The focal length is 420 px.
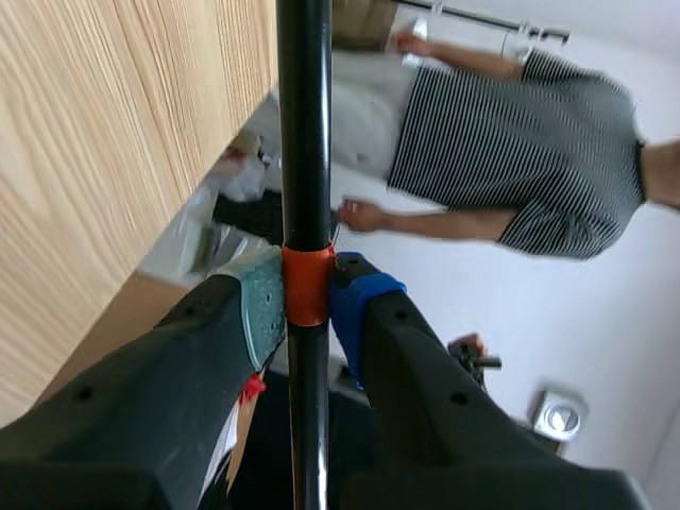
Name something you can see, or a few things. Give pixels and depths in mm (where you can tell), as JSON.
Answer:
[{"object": "rod", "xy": [303, 126], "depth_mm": 102}, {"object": "striped shirt", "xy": [531, 126]}]

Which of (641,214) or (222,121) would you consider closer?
(222,121)

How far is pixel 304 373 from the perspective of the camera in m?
0.127

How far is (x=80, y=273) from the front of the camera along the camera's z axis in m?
0.223

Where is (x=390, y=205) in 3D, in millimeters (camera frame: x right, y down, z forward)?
(236, -253, 2243)

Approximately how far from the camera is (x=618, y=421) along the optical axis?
7.074ft

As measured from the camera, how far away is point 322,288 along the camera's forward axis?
11.9 cm

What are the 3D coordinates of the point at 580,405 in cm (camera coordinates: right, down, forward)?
(123.9, 80.9, 217.6)

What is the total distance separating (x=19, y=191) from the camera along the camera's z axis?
172mm

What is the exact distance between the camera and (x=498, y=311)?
222.8 centimetres

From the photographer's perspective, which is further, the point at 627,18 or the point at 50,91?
the point at 627,18

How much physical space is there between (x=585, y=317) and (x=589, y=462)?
79.1 cm

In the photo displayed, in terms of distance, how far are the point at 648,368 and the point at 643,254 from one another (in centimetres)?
59.0

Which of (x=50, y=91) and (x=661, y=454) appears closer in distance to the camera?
(x=50, y=91)

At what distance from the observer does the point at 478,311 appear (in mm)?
2245

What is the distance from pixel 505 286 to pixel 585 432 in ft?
2.928

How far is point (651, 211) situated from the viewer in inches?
81.61

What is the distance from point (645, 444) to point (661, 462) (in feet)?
0.317
